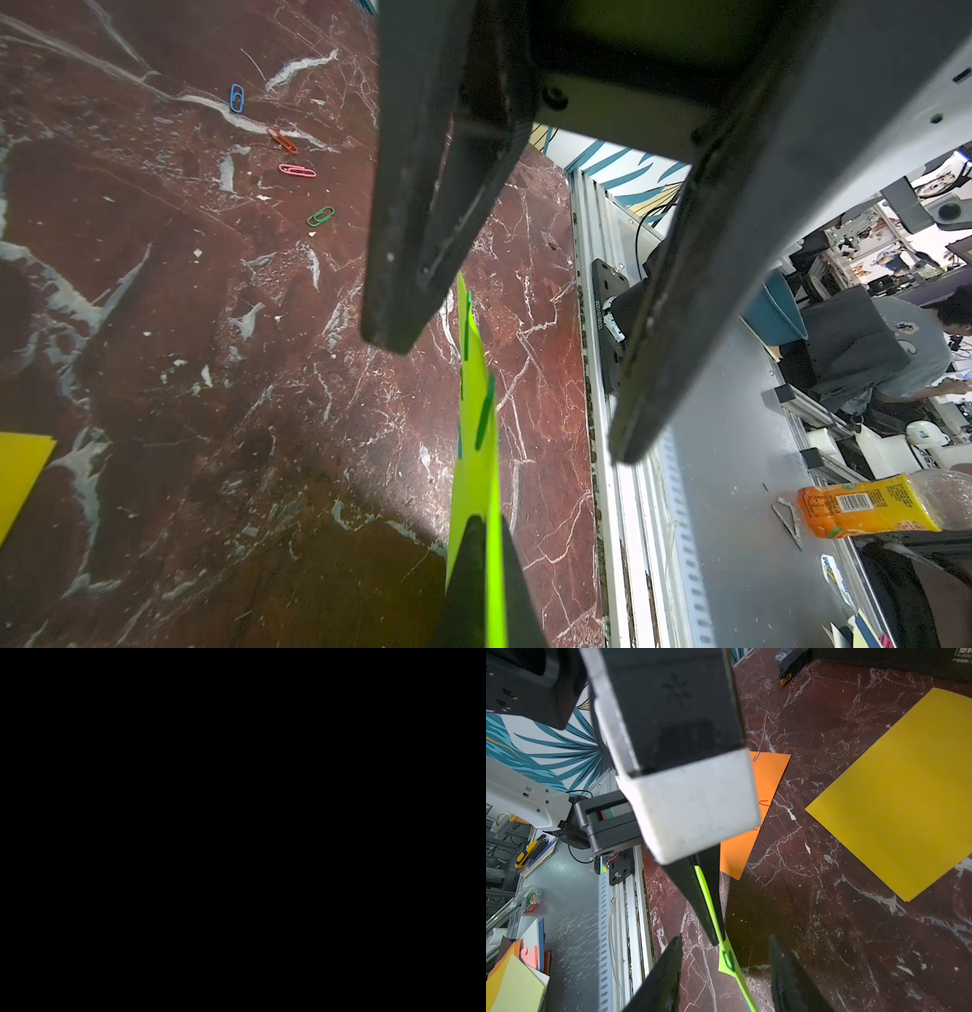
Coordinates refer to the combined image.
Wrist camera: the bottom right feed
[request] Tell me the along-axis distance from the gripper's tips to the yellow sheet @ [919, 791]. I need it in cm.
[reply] 16.9 cm
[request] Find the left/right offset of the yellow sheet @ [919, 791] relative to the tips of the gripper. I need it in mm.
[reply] 222 mm right
